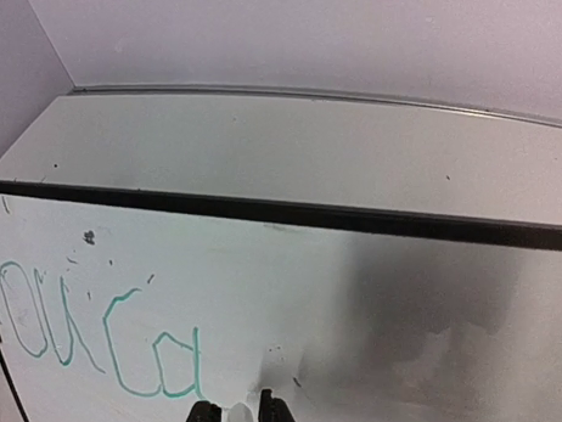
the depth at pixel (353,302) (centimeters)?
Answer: Maybe 11.6cm.
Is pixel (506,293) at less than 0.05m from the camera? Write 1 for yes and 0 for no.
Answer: 0
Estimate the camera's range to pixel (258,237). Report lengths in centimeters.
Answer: Depth: 12.1cm.
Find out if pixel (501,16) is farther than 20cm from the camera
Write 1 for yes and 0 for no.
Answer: 1
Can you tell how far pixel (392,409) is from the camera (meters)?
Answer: Pixel (392,409) sits about 0.121m away.
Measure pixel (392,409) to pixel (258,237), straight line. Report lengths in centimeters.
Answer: Roughly 7.0cm.
